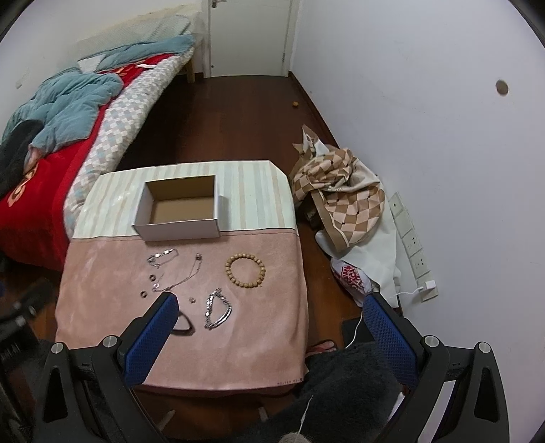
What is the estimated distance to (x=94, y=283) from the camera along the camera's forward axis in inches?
14.13

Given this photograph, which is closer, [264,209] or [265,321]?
[265,321]

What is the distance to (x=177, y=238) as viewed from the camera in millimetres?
441

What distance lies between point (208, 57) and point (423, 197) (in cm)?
233.2

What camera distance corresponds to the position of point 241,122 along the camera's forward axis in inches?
58.16

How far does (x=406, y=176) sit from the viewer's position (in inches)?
28.65

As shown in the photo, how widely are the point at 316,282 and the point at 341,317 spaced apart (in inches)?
7.15

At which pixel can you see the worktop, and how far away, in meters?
(265, 345), 0.347 meters

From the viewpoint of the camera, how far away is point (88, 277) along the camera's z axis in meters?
0.363

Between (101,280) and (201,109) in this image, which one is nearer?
(101,280)

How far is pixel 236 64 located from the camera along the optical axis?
1.919 m

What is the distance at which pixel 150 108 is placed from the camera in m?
0.850

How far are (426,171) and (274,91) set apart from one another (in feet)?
5.607

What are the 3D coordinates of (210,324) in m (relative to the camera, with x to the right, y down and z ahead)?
(-0.113, 0.186, 0.357)

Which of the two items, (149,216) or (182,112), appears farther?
(182,112)

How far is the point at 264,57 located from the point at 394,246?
7.351 feet

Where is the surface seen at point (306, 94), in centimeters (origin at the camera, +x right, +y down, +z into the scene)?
(30.1, -114.1, 173.2)

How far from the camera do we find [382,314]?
0.085 m
